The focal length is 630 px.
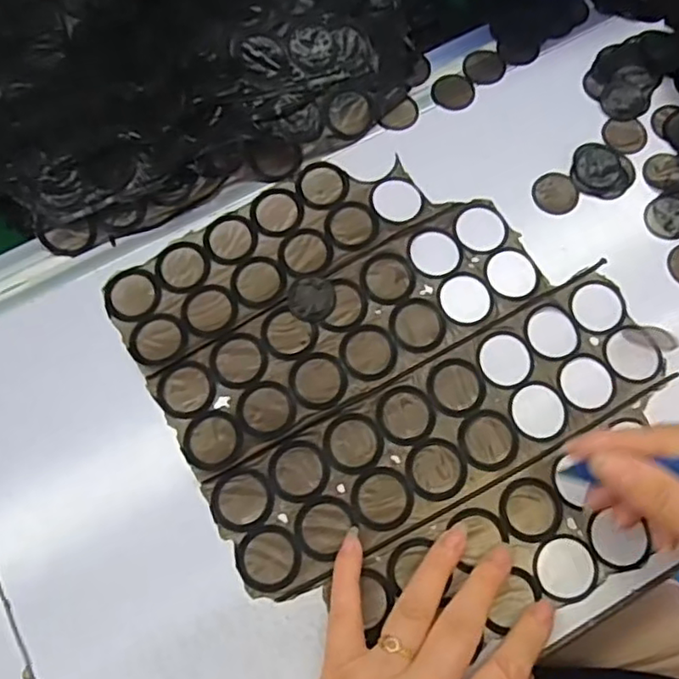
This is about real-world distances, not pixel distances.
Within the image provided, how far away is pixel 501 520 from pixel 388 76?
0.900 feet

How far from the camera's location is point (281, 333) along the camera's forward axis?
14.28 inches

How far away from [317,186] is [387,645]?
0.847ft

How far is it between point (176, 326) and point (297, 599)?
165 millimetres

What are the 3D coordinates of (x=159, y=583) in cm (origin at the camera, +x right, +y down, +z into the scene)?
(-9.4, 12.7, 32.7)

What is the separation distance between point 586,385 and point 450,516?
0.107 metres

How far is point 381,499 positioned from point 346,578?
0.045m

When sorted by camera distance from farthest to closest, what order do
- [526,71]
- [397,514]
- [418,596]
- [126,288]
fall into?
[526,71] → [126,288] → [397,514] → [418,596]

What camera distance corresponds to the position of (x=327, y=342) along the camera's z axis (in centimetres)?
36.1

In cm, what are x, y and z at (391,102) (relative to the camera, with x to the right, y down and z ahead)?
(3.3, -14.9, 39.2)

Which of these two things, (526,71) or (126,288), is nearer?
(126,288)

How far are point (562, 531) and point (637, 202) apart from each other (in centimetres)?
20.4

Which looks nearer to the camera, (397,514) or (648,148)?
(397,514)

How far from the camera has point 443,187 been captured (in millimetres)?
388

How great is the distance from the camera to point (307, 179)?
1.272 feet

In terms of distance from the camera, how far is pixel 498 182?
0.387 meters

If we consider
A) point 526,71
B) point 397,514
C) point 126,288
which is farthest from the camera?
point 526,71

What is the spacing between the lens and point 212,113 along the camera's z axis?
1.194 ft

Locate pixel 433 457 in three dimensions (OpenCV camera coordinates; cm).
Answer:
(5.1, 6.4, 34.1)

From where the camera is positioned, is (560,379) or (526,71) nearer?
(560,379)

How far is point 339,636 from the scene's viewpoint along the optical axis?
297mm

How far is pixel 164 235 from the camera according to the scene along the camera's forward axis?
15.07 inches

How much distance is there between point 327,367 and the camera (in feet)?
1.168
